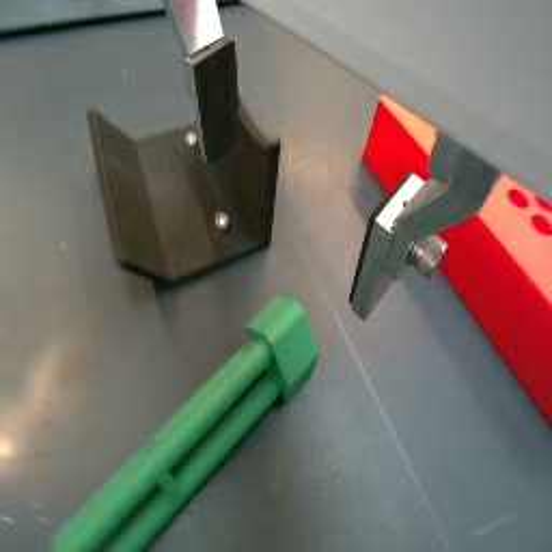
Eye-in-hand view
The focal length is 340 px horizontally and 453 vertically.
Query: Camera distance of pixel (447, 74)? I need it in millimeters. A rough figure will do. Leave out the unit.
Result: 62
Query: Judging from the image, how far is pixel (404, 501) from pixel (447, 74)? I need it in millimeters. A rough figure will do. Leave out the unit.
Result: 183
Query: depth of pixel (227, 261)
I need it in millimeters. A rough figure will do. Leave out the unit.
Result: 247
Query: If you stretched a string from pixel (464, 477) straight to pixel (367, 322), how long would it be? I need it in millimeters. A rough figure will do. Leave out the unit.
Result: 90
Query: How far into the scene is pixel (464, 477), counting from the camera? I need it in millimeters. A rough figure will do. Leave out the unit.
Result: 198
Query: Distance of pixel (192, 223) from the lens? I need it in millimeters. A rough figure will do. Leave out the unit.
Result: 256
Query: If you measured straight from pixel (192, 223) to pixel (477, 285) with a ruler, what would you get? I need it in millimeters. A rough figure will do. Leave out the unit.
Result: 210
